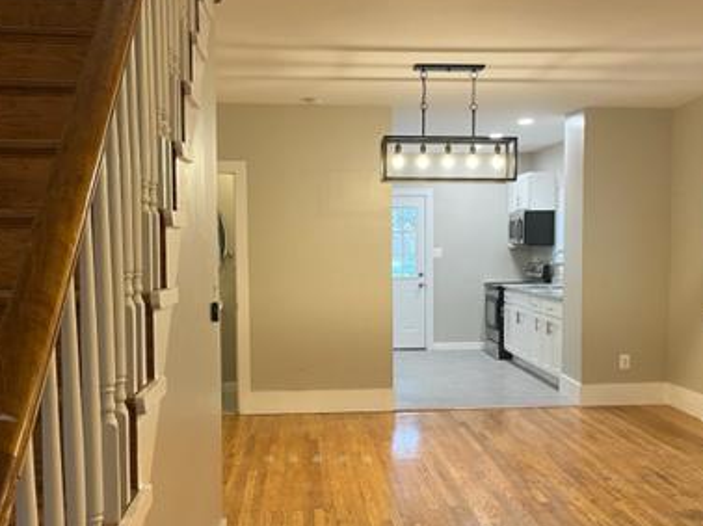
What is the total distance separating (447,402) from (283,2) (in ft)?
12.9

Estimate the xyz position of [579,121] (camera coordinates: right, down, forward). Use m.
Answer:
(1.92, -1.18, 6.30)

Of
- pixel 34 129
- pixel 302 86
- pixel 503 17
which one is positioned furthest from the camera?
pixel 302 86

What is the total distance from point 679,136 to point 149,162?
214 inches

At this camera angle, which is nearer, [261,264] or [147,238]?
[147,238]

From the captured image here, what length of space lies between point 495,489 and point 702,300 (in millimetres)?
2673

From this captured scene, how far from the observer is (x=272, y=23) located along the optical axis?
3854mm

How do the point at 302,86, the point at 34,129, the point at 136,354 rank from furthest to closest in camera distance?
the point at 302,86 → the point at 34,129 → the point at 136,354

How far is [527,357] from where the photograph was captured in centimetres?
776

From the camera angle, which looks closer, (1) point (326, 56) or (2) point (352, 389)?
(1) point (326, 56)

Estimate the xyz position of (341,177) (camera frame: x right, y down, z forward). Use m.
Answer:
(-0.08, -0.68, 6.08)

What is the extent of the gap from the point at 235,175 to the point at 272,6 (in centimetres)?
260

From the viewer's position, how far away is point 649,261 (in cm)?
618

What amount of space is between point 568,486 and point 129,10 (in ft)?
12.1

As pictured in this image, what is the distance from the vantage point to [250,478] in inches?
174

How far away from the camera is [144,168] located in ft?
5.33

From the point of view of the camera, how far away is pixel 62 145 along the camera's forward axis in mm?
1120

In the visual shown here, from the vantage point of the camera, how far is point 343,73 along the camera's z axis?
4925 millimetres

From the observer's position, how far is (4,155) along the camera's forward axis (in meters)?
2.18

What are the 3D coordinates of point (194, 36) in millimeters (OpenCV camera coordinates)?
(-483, -696, 2363)

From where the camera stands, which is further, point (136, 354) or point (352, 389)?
point (352, 389)

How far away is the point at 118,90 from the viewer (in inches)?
49.9

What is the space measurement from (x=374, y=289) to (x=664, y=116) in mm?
2789
